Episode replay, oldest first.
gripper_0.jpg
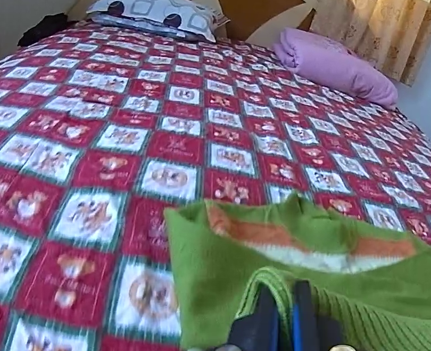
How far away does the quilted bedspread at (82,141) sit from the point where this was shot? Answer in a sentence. The quilted bedspread at (82,141) sits about 0.499 m away.
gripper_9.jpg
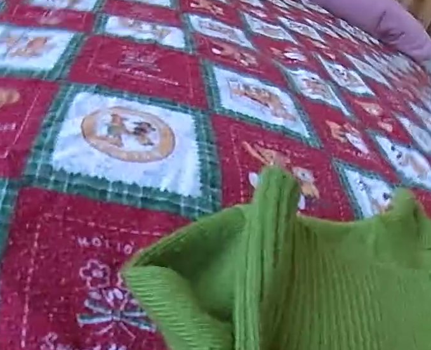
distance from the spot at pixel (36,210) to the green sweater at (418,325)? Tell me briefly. Somewhere around 0.186 m.
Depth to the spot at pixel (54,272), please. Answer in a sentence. Its depth is about 0.132 m.
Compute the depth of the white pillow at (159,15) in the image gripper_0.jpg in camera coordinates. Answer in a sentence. Its depth is about 1.289 m.
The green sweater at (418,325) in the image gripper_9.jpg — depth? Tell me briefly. About 0.164 m.
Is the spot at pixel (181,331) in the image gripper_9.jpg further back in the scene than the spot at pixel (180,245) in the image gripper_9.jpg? No
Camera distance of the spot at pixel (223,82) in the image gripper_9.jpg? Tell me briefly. 0.309 m from the camera.
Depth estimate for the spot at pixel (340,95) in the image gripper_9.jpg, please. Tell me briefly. About 0.441 m.
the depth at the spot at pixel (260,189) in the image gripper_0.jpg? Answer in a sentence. It's 0.495 m away.
